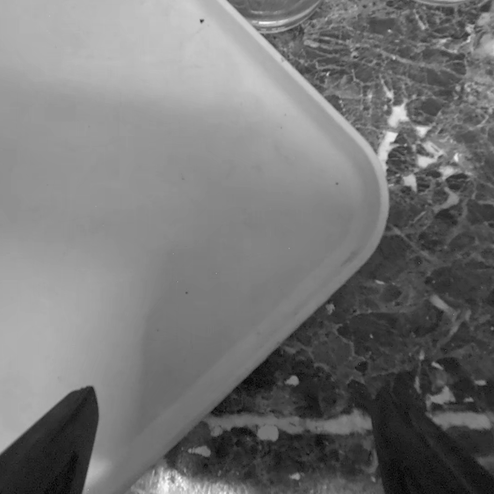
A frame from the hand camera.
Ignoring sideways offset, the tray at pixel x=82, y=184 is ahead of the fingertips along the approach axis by 0.082 m.
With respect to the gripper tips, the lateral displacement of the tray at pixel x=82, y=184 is 0.071 m left.
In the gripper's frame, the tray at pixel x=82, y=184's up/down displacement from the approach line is 0.039 m up.
